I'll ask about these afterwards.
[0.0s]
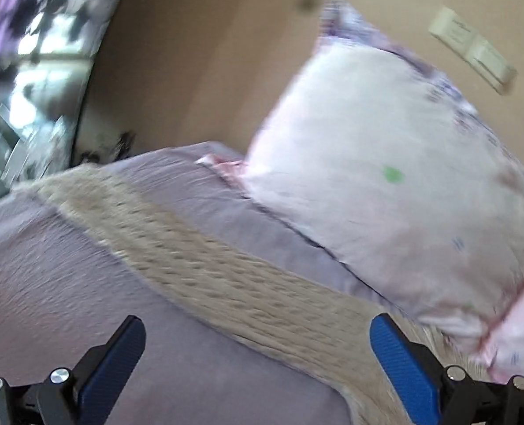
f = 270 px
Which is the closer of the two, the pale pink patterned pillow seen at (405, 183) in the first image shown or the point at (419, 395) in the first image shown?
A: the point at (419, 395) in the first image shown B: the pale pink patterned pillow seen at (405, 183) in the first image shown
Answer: A
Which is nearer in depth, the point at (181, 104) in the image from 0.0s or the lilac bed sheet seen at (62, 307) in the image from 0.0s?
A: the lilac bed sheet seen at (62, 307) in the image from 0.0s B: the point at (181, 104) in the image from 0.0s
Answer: A
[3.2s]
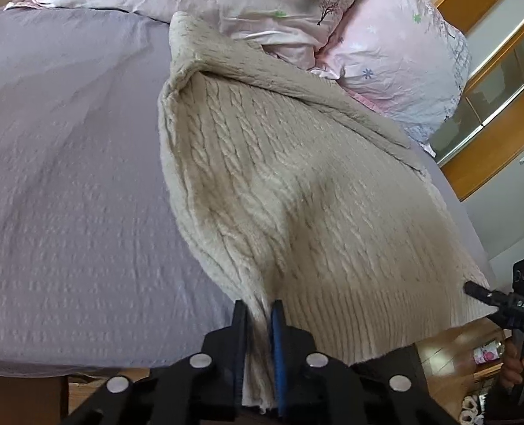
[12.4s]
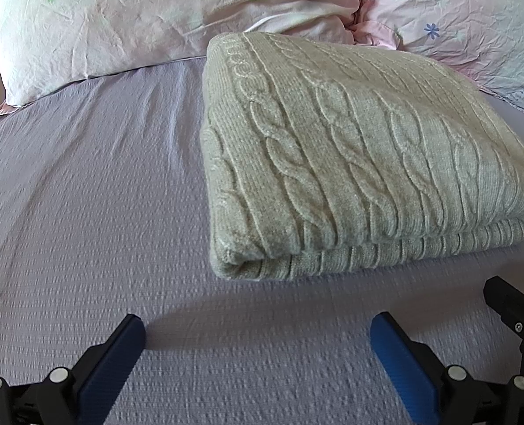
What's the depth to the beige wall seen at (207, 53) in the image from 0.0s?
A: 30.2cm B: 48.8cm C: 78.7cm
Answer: B
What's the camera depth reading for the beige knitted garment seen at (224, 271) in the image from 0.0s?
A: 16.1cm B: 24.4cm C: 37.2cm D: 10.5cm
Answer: B
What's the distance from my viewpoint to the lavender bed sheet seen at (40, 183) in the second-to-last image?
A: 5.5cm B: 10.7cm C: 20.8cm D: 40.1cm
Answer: B
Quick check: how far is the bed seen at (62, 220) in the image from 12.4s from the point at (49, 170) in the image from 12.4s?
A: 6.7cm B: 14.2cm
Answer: A
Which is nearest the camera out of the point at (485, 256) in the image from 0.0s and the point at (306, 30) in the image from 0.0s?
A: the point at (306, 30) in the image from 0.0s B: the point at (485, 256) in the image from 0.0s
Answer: B
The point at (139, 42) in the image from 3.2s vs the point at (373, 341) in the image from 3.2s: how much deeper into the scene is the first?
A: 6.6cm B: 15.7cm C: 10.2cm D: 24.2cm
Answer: C
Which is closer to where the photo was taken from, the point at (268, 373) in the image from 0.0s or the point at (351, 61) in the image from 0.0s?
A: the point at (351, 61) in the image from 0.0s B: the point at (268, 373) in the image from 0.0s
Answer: B
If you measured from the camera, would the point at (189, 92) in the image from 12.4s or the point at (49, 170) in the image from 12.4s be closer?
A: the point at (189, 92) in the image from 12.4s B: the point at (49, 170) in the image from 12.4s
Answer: B
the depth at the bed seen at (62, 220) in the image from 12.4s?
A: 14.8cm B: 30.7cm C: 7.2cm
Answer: A
